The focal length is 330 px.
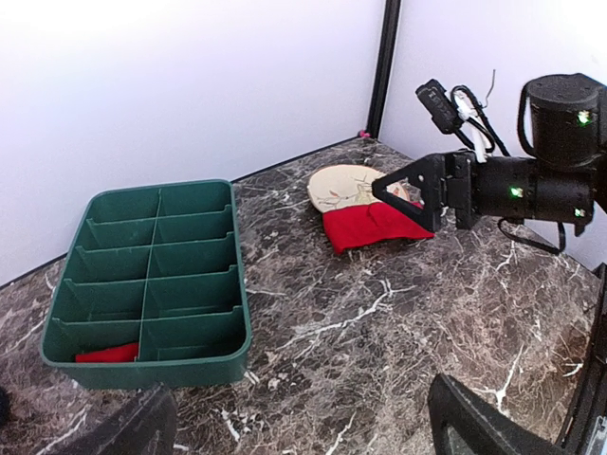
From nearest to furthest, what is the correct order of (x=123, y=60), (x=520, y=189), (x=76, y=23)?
(x=520, y=189), (x=76, y=23), (x=123, y=60)

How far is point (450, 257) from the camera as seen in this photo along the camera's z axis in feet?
1.692

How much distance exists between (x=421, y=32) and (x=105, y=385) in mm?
943

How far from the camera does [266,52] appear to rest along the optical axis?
1.849 feet

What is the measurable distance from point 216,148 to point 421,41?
0.581 meters

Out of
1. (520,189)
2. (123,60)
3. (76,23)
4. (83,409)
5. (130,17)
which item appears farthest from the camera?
(123,60)

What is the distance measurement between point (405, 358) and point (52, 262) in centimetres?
59.0

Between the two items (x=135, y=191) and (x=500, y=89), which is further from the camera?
(x=500, y=89)

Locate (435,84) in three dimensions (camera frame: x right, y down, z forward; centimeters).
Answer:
(12.8, -13.1, 25.9)

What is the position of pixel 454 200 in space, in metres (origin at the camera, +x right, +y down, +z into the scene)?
(0.131, -0.023, 0.246)

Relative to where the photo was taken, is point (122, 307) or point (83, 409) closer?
point (83, 409)

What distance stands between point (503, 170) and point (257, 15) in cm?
49.8

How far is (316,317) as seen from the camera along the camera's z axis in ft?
1.375

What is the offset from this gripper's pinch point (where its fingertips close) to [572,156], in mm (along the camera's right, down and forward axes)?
(195, -103, 79)

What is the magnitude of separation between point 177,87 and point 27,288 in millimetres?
422

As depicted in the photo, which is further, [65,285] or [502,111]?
[502,111]

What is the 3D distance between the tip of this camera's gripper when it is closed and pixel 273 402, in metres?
0.277

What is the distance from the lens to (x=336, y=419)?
0.314 meters

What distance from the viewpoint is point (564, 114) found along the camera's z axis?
6.06 inches

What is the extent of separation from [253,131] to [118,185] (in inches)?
11.56

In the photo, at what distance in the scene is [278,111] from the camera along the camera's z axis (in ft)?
2.182

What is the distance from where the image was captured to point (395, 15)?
0.697 meters

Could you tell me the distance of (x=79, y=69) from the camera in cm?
36.0

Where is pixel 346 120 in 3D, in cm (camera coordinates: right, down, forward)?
(13.7, -29.0, 83.9)

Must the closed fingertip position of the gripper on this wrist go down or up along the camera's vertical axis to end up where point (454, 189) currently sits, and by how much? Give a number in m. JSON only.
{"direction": "up", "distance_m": 0.084}

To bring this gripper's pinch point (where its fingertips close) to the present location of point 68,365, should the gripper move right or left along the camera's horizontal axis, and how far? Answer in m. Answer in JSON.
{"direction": "left", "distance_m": 0.227}

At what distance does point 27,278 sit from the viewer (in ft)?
1.374
